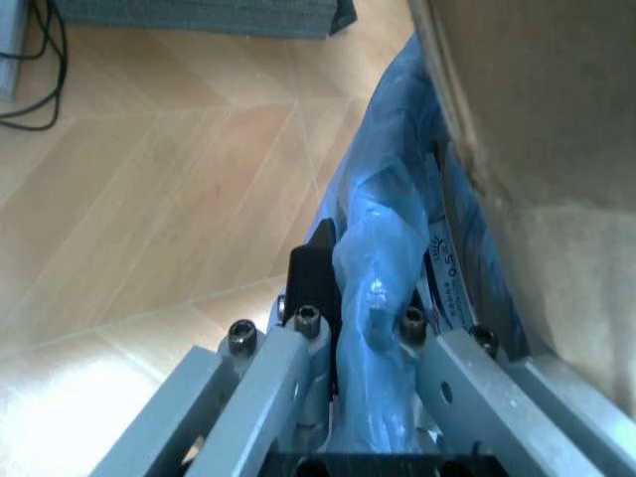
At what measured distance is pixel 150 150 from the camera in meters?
0.784

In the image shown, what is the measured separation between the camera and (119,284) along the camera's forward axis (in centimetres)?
69.7

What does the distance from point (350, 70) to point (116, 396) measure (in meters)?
0.942

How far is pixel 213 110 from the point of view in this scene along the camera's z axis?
866mm

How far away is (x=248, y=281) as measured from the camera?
0.801m

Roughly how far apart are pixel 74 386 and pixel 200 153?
1.545ft

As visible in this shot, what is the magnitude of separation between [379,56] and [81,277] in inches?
39.77

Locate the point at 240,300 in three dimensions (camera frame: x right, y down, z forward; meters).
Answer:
(-0.179, 0.111, 0.784)

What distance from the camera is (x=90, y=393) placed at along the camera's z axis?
637 mm

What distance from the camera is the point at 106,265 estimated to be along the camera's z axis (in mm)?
696

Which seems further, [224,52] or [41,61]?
[224,52]

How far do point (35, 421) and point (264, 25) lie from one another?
897 millimetres

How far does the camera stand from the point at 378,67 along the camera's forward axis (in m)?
1.107

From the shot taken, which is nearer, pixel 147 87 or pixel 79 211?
pixel 79 211

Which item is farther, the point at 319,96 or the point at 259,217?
the point at 319,96

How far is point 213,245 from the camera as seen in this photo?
789mm

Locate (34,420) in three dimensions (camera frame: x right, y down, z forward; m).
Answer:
(-0.527, 0.255, 0.598)

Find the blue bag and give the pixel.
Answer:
(373,299)
